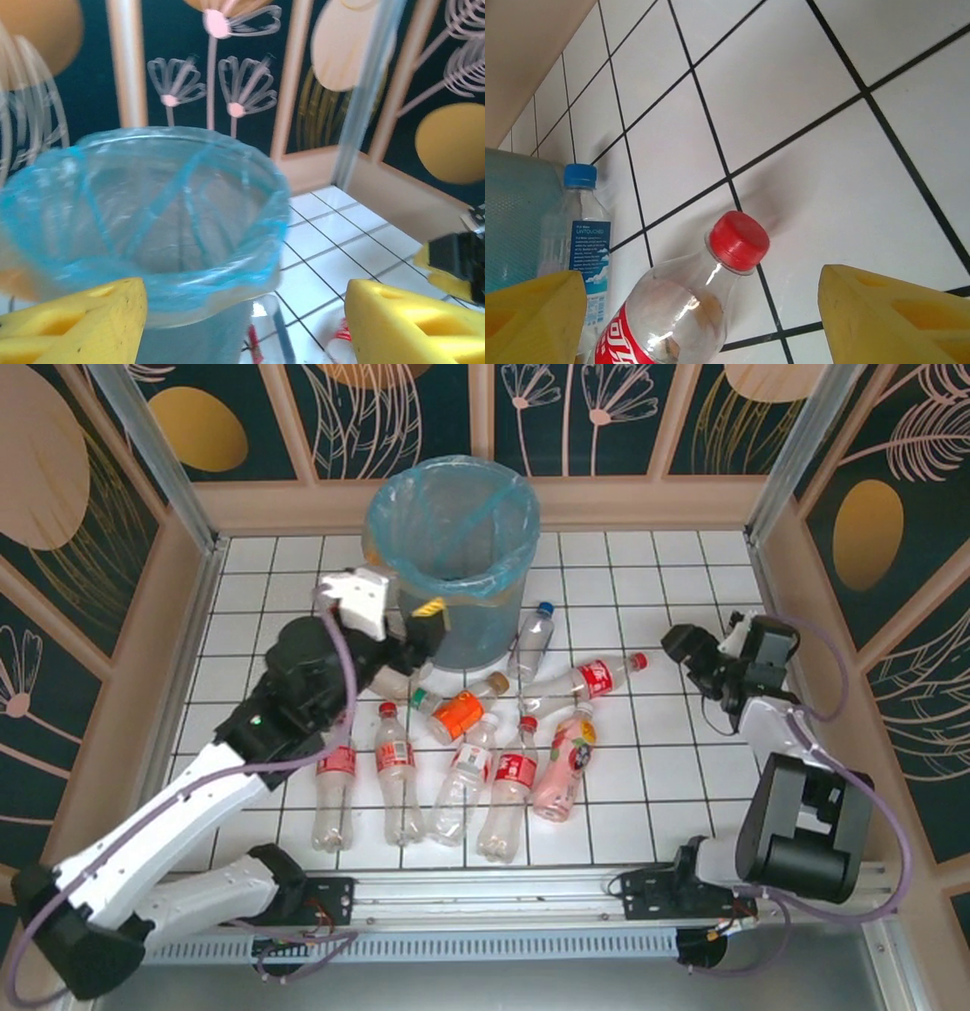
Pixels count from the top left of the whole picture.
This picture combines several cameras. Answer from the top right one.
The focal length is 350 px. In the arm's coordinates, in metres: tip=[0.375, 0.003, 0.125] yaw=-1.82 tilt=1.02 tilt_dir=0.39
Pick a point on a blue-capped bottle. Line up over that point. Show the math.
Blue-capped bottle: pixel (580, 233)
Going straight down, the gripper lands at: (859, 271)
Gap right in the image ≈ -0.213 m
Gap up in the image ≈ 0.031 m
Image right, in the arm's axes = (cos(yaw), sin(yaw)) = (cos(-1.82), sin(-1.82)) = (-0.247, -0.969)
Image up, in the arm's axes = (-sin(yaw), cos(yaw)) = (0.969, -0.247)
Move = gap right × image right + gap up × image up = -0.213 × (-0.247, -0.969) + 0.031 × (0.969, -0.247) = (0.083, 0.199) m
Goal = tip + move = (0.375, 0.003) + (0.083, 0.199) = (0.458, 0.202) m
Distance to move = √(0.083² + 0.199²) = 0.216 m
Lined up already (within 0.02 m)? 0.216 ≥ 0.02, so no
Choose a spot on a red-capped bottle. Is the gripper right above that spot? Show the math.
Red-capped bottle: pixel (685, 303)
Going straight down, the gripper lands at: (859, 271)
Gap right in the image ≈ -0.076 m
Gap up in the image ≈ -0.015 m
Image right, in the arm's axes = (cos(yaw), sin(yaw)) = (cos(-1.82), sin(-1.82)) = (-0.247, -0.969)
Image up, in the arm's axes = (-sin(yaw), cos(yaw)) = (0.969, -0.247)
Move = gap right × image right + gap up × image up = -0.076 × (-0.247, -0.969) + (-0.015) × (0.969, -0.247) = (0.004, 0.077) m
Goal = tip + move = (0.375, 0.003) + (0.004, 0.077) = (0.379, 0.080) m
Distance to move = √(0.004² + 0.077²) = 0.077 m
Lined up (within 0.02 m)? 0.077 ≥ 0.02, so no
